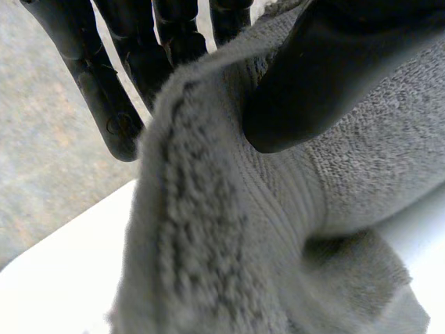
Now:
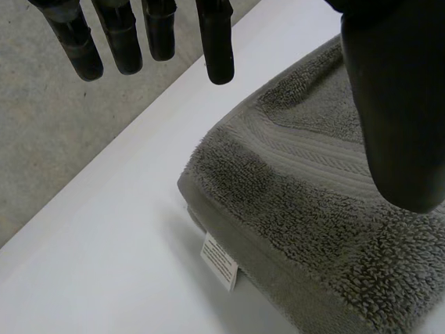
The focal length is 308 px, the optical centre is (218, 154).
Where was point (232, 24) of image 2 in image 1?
hidden
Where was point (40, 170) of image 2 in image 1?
[68, 191]
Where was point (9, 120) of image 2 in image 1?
[52, 142]
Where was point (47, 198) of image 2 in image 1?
[67, 219]
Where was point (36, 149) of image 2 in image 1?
[69, 171]
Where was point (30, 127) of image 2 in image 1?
[69, 151]
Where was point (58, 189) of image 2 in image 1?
[79, 212]
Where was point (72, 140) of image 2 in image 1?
[103, 169]
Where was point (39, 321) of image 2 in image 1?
out of view
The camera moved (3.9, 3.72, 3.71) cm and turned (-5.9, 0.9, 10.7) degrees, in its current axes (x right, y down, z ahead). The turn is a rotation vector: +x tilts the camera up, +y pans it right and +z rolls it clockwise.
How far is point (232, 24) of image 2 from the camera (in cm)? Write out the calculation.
In image 1: hidden, so can't triangulate
Depth: about 69.9 cm
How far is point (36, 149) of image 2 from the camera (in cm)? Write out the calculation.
In image 1: (69, 171)
Lens distortion: small
Without the rotation = (69, 171) rotated by (5.9, -0.9, -10.7) degrees = (67, 167)
Parallax in x = 67 - 36 = 31 px
Pixels from centre = 67 - 218 = -151 px
Depth = (focal length * move right - pixels from centre * move ahead) / parallax = (308 * 3.9 - (-151) * 3.71) / 31 = (1201.2 - (-560.21)) / 31 = 1761.41 / 31 = 56.8 cm
